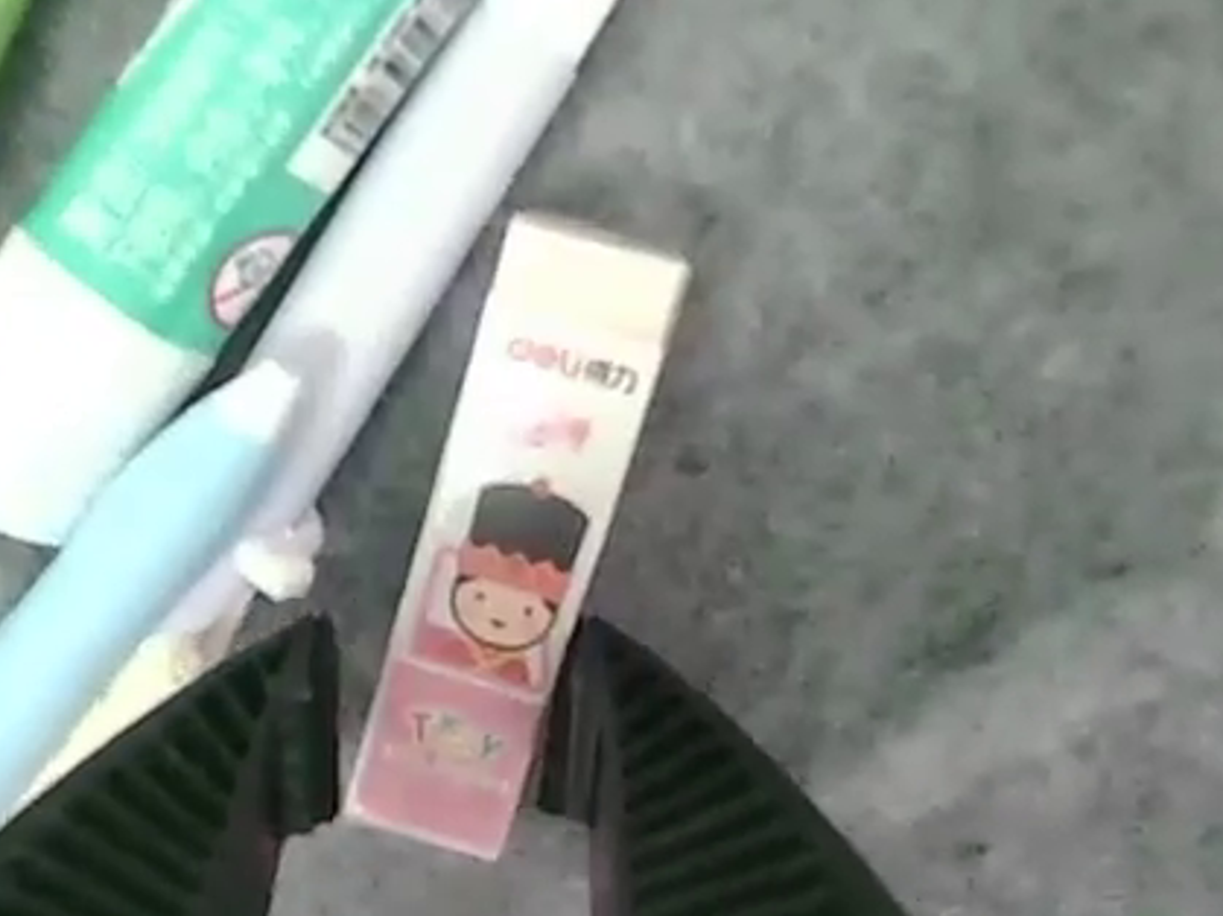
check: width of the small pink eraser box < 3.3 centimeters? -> yep
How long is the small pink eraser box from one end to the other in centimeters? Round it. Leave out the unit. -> 6
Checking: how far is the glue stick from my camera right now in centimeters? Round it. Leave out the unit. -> 11
